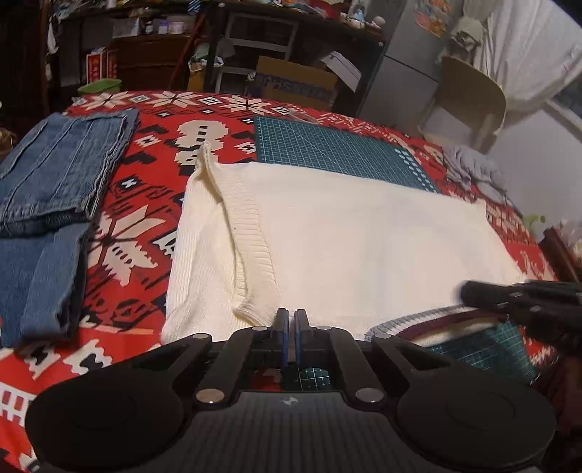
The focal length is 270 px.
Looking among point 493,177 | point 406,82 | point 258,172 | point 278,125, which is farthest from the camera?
point 406,82

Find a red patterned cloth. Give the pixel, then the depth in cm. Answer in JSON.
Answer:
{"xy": [138, 233], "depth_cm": 19.4}

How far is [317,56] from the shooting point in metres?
1.408

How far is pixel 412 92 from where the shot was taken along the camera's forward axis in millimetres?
1388

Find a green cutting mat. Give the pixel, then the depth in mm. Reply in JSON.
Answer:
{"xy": [338, 153], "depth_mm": 373}

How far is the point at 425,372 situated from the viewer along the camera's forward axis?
0.065 meters

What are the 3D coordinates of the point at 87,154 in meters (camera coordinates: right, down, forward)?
(-0.204, -0.099, 0.201)

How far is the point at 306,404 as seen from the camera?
0.190ft

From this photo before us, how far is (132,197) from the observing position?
21.9 centimetres

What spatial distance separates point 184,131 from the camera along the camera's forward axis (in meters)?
0.311

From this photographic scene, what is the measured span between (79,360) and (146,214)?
0.442 feet

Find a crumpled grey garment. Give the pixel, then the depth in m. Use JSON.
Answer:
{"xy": [473, 167], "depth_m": 0.482}

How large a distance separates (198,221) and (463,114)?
2.757 feet

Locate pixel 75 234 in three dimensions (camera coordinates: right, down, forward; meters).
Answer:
(-0.155, -0.014, 0.149)

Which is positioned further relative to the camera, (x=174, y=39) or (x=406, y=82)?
(x=406, y=82)

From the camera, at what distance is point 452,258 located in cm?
25.9

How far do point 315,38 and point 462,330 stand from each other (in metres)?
1.858

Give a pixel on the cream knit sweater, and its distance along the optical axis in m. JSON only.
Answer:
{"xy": [364, 247], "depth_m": 0.231}

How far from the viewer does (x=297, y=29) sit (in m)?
1.312

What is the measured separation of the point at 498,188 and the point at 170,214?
64.5 cm

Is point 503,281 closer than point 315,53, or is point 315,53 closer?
point 503,281
